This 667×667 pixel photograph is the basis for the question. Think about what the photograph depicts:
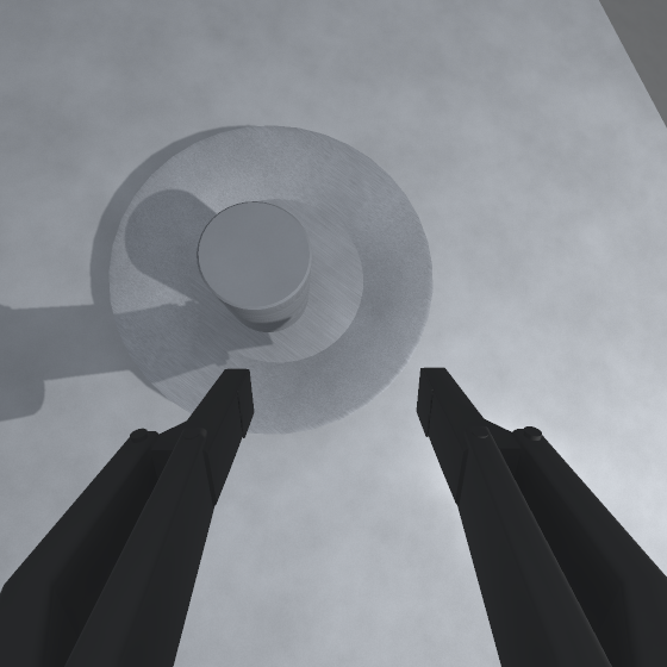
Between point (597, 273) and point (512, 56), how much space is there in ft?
0.65

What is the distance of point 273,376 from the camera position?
0.743 ft

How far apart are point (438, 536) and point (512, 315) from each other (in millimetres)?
164

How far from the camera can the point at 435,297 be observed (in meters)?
0.25

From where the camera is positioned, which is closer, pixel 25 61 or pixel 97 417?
pixel 97 417

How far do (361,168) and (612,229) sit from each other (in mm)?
210

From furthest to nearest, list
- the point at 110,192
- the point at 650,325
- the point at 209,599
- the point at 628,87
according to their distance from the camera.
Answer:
the point at 628,87 > the point at 650,325 > the point at 110,192 > the point at 209,599

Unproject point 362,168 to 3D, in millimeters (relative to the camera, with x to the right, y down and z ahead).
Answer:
(21, -116, 242)

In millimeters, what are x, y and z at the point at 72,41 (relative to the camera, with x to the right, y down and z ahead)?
(-195, -218, 257)

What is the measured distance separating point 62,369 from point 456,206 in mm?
300

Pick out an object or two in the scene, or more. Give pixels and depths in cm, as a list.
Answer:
- cylinder (257, 265): 16.5 cm
- plate (348, 279): 24.5 cm

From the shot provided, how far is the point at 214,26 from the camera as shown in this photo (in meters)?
0.27

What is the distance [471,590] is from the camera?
226 mm

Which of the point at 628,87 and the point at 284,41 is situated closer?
the point at 284,41

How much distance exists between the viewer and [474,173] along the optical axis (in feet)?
0.89

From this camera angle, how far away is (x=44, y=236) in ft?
0.77

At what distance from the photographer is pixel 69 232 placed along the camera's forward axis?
0.773 feet

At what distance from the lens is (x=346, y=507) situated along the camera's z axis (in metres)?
0.23
